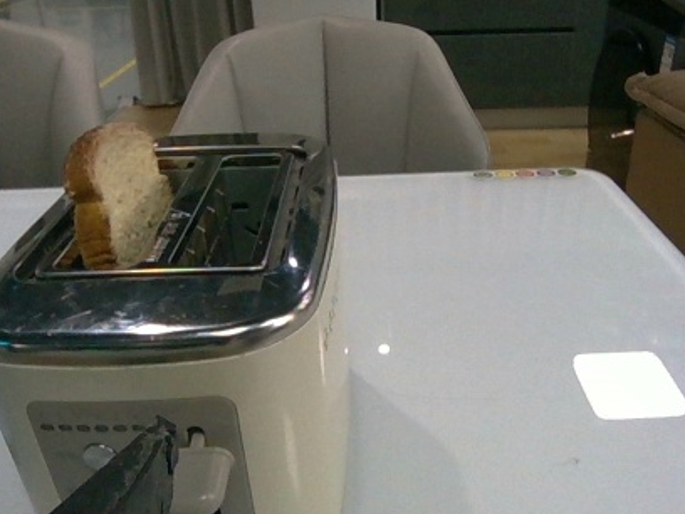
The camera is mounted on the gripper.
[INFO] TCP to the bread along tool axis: 10 inches.
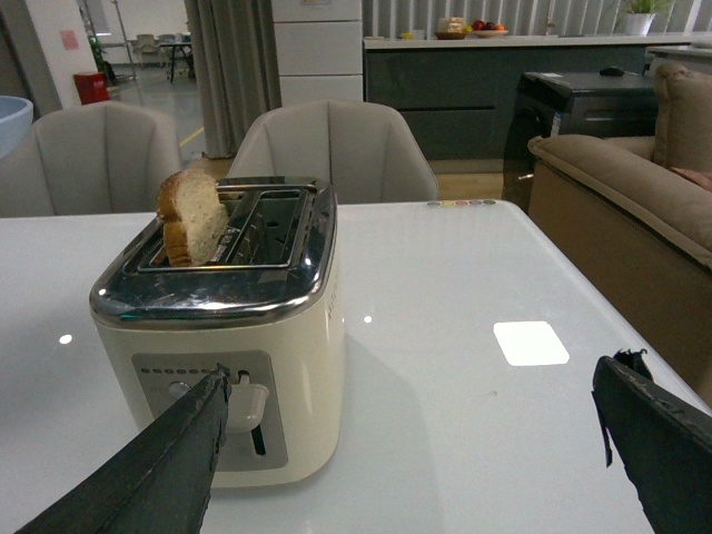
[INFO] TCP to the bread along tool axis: 10 inches.
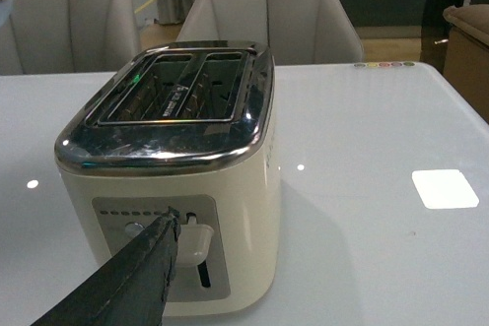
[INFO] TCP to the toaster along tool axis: 6 inches.
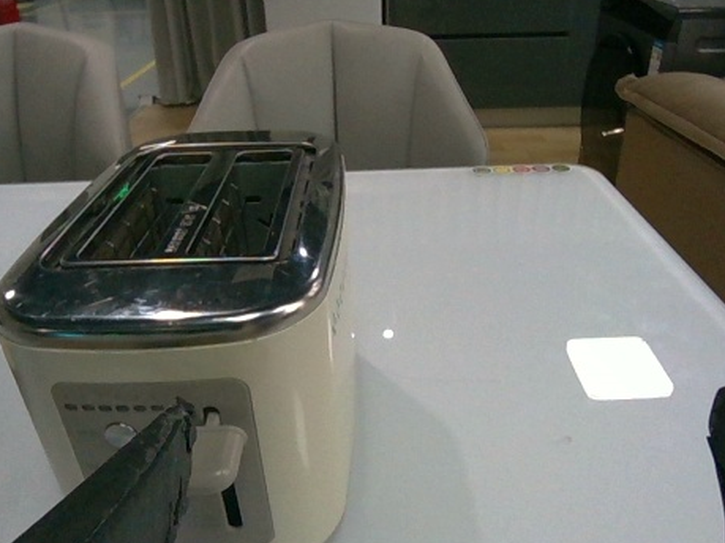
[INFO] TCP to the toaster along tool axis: 6 inches.
